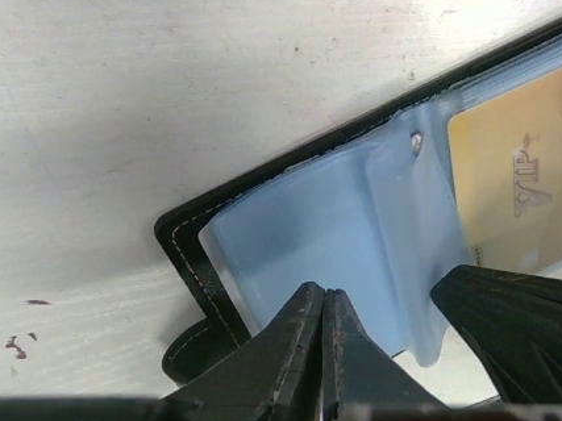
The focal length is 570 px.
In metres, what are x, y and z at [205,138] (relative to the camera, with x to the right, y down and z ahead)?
(-0.019, -0.018, 0.151)

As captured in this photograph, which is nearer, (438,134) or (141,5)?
(141,5)

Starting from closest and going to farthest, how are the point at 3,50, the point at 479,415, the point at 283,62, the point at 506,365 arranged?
the point at 479,415 < the point at 3,50 < the point at 283,62 < the point at 506,365

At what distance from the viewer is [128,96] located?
0.139 meters

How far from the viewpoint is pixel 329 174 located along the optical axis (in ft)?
0.529

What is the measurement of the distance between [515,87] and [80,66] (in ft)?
0.382

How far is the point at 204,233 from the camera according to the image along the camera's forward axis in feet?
0.515

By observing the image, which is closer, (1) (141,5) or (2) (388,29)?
(1) (141,5)

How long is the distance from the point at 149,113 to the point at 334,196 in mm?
56

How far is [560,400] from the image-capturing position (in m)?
0.157

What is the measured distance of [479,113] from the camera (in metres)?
0.163

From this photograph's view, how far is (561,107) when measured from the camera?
0.172m

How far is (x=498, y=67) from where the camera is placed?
0.164m

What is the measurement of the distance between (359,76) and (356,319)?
0.073 metres

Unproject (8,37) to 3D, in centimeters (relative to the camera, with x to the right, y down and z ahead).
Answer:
(-5.5, -3.5, 12.5)

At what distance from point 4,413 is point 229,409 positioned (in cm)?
4.0

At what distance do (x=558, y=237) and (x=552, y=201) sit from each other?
19 millimetres

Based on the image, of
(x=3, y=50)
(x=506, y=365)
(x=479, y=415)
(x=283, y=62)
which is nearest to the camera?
(x=479, y=415)

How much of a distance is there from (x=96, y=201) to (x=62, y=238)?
13 millimetres

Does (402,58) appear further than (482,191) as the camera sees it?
No

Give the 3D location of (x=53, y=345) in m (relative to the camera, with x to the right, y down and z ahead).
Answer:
(-0.064, 0.038, 0.167)

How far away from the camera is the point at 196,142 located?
0.151 metres

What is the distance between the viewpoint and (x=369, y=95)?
0.527 feet
